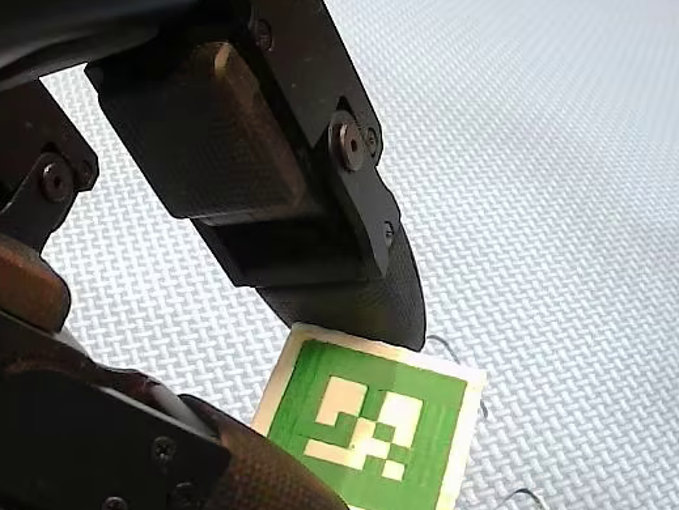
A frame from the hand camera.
Out of the spot at pixel column 537, row 107 and the spot at pixel column 496, row 309, which is closer in? Looks like the spot at pixel column 496, row 309.
Would you say the spot at pixel column 516, row 302 lies more than 13 cm from where the camera is? Yes
How far is the spot at pixel column 414, row 413 to the spot at pixel column 64, row 73 (centimetres)? Looks like 25.9 cm.
What's farther from the viewpoint: the spot at pixel column 615, row 80 or the spot at pixel column 64, row 73? Farther: the spot at pixel column 615, row 80
Depth-wise, which is further back, the spot at pixel column 414, row 120 or the spot at pixel column 414, row 413? The more distant is the spot at pixel column 414, row 120.
Find the distance between the spot at pixel column 414, row 120 and the spot at pixel column 516, row 302. Use centimetres. Straight line: 10.5 cm.
